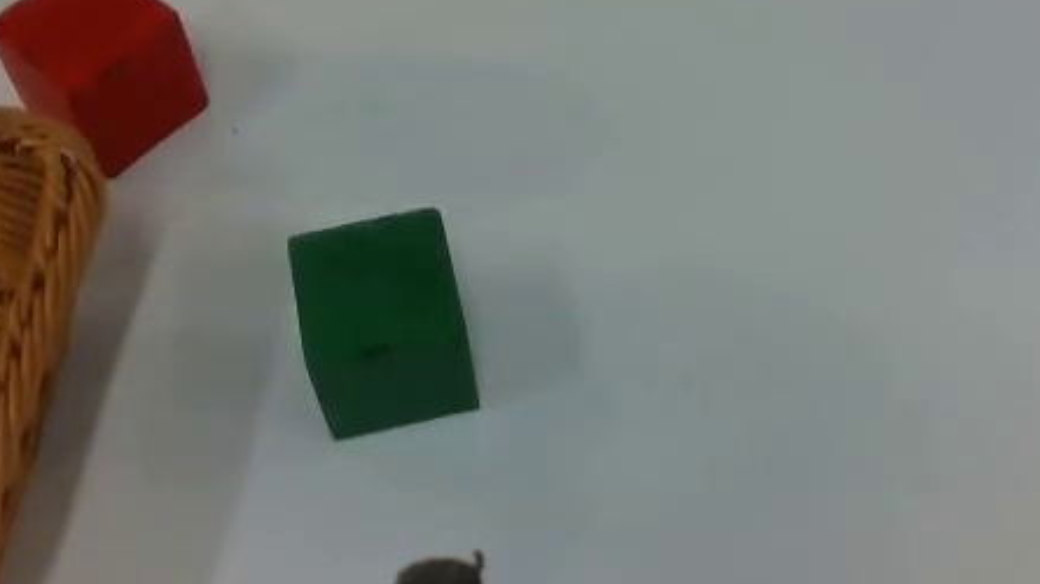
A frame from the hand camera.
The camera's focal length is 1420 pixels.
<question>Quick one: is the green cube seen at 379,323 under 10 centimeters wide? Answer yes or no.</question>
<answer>Yes.</answer>
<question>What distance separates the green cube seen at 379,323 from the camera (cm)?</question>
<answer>From where the picture was taken, the green cube seen at 379,323 is about 42.2 centimeters away.</answer>
